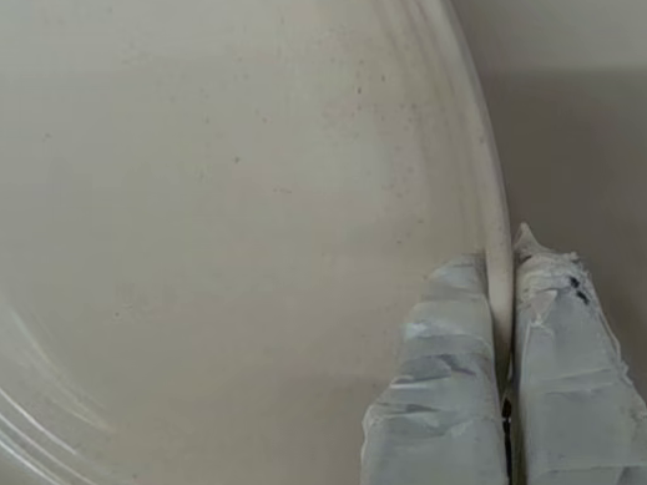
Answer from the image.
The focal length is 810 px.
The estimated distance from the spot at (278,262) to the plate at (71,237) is 6.0 cm.
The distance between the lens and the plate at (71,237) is 21.2 cm.
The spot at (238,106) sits 17.4 cm from the camera.
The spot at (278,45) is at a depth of 16.2 cm.
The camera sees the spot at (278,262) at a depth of 18.4 cm.
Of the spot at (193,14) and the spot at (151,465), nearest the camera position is the spot at (193,14).
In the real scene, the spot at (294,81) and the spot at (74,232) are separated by 7.9 cm, point to point.
